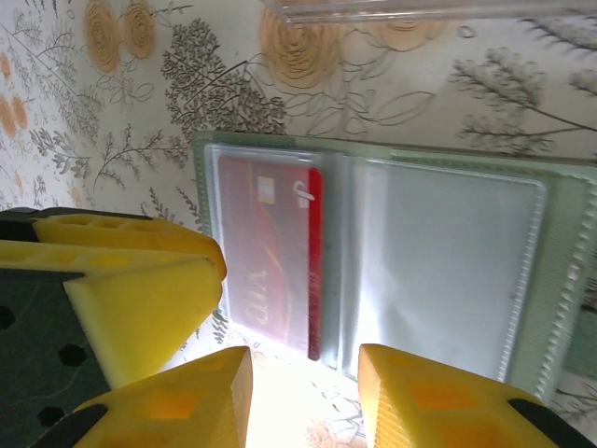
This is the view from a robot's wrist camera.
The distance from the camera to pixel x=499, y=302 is 4.3 inches.
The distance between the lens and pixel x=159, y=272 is 3.9 inches.
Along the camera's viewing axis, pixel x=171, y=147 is 7.9 inches out.
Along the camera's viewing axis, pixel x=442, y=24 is 4.1 inches out.
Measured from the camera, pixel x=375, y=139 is 5.0 inches away.
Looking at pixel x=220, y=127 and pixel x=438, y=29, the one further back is pixel x=220, y=127.
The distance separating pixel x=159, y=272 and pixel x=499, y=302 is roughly 3.9 inches.
